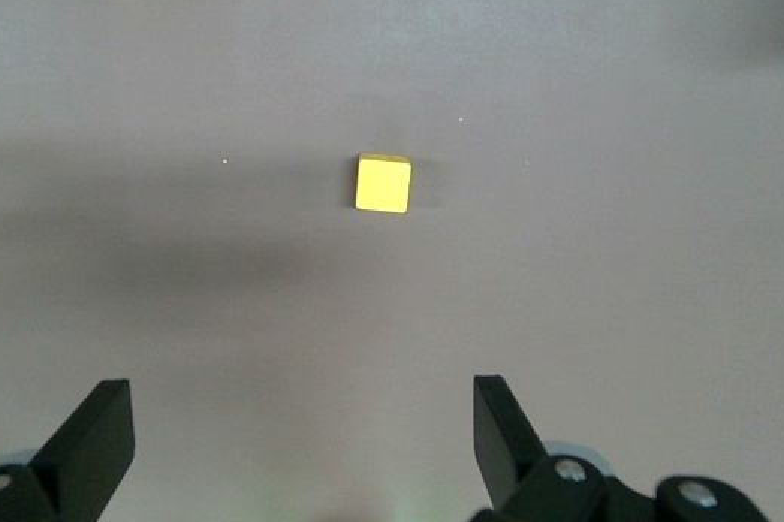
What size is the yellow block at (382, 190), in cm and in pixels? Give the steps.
Physical span ~ 5.5 cm
Endpoints: (381, 211), (386, 155)
Span in the image = sqrt((386 - 381)**2 + (211 - 155)**2) = 56 px
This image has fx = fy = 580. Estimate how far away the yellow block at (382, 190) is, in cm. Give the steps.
Depth = focal length * physical span / span in the image = 580 * 5.5 / 56 = 57.0 cm
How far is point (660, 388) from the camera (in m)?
0.638
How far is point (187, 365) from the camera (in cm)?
65.4
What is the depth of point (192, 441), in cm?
67.2
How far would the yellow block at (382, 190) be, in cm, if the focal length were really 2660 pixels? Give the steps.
Depth = focal length * physical span / span in the image = 2660 * 5.5 / 56 = 261.2 cm
